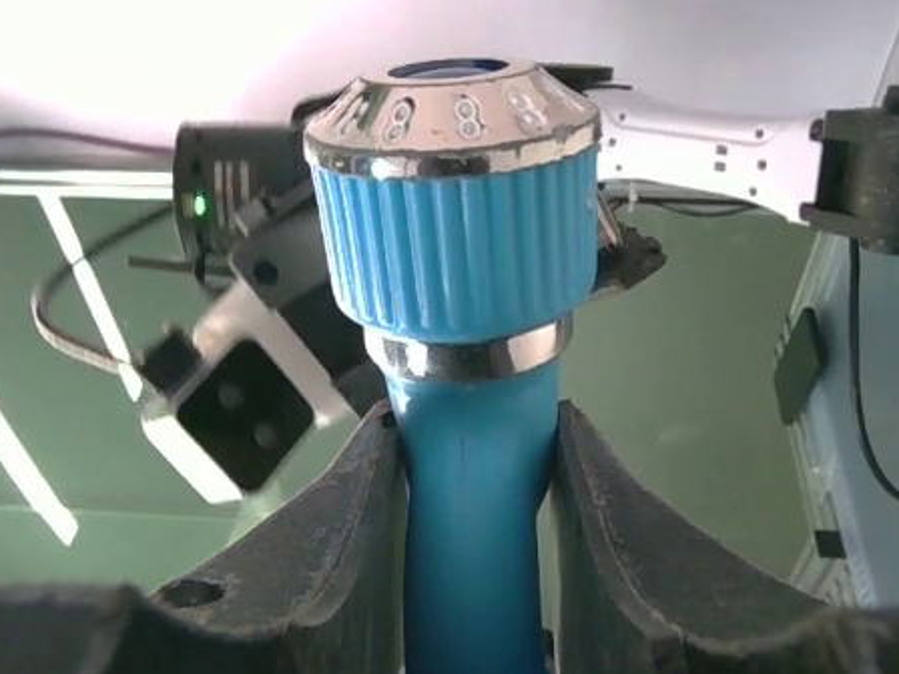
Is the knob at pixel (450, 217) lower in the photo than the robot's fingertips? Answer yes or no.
No

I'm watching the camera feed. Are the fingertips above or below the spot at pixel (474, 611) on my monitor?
Above

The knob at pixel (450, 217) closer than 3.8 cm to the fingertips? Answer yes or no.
No

